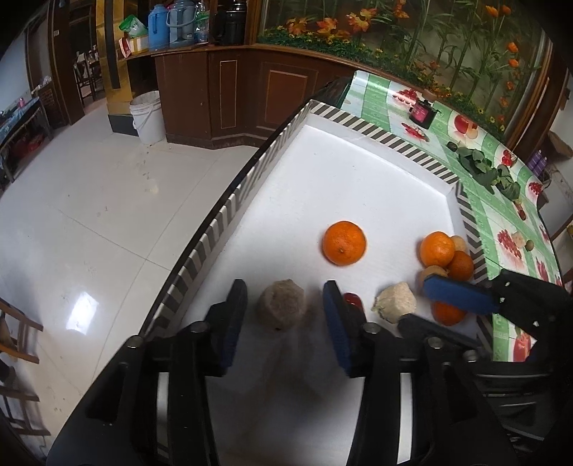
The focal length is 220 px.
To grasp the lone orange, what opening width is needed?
31 millimetres.
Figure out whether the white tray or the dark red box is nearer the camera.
The white tray.
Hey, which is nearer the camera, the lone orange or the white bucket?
The lone orange.
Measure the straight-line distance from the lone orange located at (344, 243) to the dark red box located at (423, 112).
466 millimetres.
